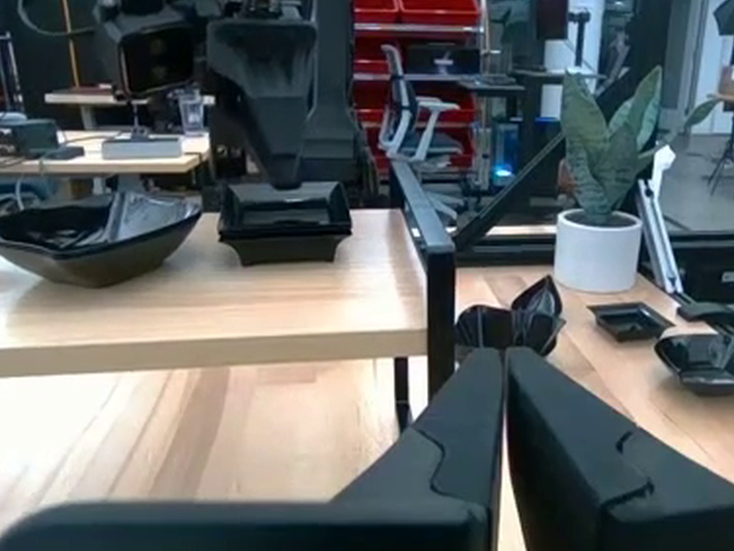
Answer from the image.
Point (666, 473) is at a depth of 2.4 in.
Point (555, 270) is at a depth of 28.9 in.
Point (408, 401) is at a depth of 19.1 in.
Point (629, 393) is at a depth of 18.7 in.
